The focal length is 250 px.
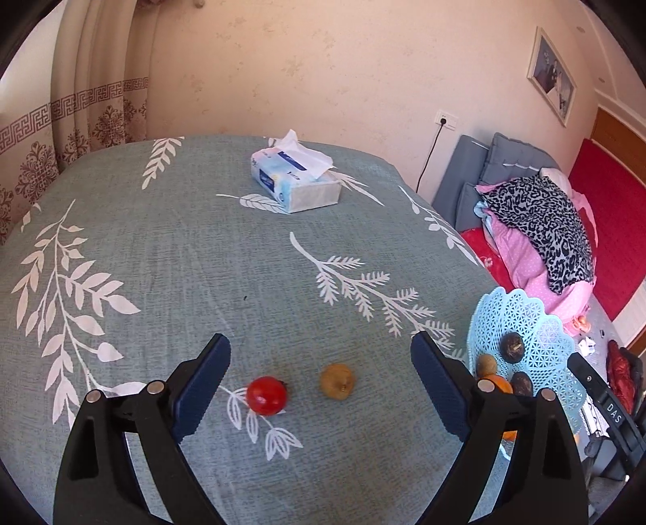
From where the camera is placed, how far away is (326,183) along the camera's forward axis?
33.8cm

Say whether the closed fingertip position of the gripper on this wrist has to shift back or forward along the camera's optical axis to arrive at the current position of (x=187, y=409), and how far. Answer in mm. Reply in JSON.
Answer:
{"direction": "back", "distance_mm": 65}

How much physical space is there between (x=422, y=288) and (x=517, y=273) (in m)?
1.169

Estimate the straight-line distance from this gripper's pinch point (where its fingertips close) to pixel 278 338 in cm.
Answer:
8.9

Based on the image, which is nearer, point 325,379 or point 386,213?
point 325,379

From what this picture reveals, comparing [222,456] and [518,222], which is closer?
[222,456]

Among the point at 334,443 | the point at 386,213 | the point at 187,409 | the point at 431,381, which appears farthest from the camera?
the point at 386,213

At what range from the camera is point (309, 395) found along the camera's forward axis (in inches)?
6.97

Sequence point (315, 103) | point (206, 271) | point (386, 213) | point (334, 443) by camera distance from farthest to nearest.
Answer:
1. point (315, 103)
2. point (386, 213)
3. point (206, 271)
4. point (334, 443)

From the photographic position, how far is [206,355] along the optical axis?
0.285ft

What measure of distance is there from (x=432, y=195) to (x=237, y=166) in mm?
1497

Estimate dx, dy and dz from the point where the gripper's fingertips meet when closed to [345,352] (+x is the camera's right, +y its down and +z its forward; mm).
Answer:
(22, 41, 81)

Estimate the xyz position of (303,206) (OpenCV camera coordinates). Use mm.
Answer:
(-24, -84, 340)

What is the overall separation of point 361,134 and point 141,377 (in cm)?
128.7

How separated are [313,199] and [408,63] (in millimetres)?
1153

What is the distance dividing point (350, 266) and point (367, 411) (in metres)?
0.165

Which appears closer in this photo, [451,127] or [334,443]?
[334,443]

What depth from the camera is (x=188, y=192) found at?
318 millimetres

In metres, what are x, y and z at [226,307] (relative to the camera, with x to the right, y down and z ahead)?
(-0.085, 0.037, 0.214)

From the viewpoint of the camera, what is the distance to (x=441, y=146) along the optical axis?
127.8cm

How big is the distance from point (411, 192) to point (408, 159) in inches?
38.47

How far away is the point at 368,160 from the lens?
0.518m

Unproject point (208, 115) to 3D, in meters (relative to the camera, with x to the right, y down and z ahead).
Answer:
(-0.479, -0.650, 0.850)

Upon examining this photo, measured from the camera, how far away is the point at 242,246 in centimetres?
27.1

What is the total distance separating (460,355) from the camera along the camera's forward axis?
0.233 meters

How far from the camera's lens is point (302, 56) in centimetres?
77.7

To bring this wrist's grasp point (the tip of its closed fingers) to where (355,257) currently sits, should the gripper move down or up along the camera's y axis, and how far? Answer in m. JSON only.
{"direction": "up", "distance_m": 0.046}
